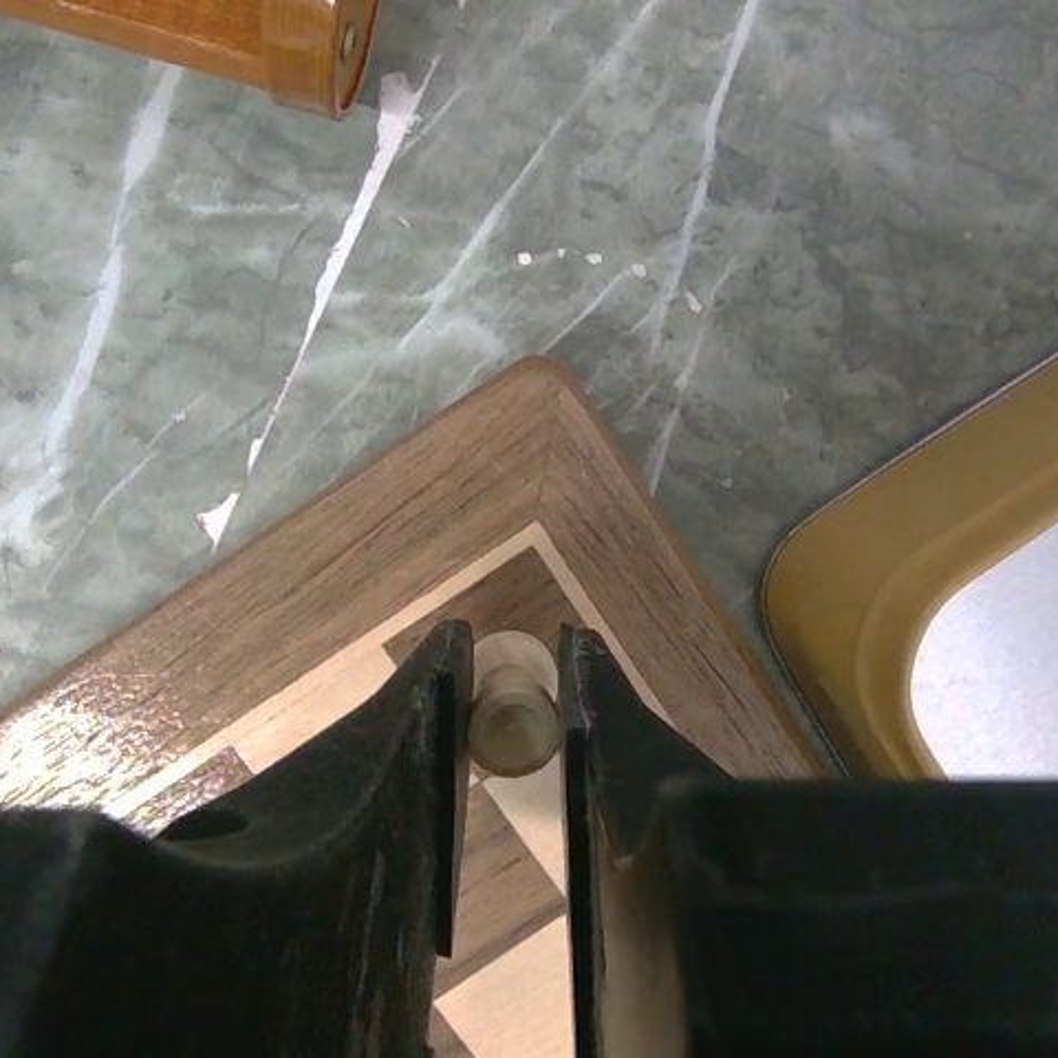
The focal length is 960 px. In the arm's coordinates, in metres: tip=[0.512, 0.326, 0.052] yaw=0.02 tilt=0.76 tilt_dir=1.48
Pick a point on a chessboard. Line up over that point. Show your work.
Chessboard: pixel (497, 530)
Going straight down, the gripper lands at: (520, 644)
Error right in the picture ≈ -0.003 m
Error up in the picture ≈ 0.016 m
Picture right, in the arm's axes = (cos(yaw), sin(yaw)) = (cos(0.02), sin(0.02)) = (1.000, 0.020)
Picture up, in the arm's axes = (-sin(yaw), cos(yaw)) = (-0.020, 1.000)
Move = error right * picture right + error up * picture up = -0.003 * (1.000, 0.020) + 0.016 * (-0.020, 1.000) = (-0.003, 0.016) m
New position = tip + move = (0.512, 0.326) + (-0.003, 0.016) = (0.509, 0.342) m
Length of the move = sqrt((-0.003)^2 + 0.016^2) = 0.016 m
Lined up before the move (within 0.02 m)? 0.016 < 0.02, so yes
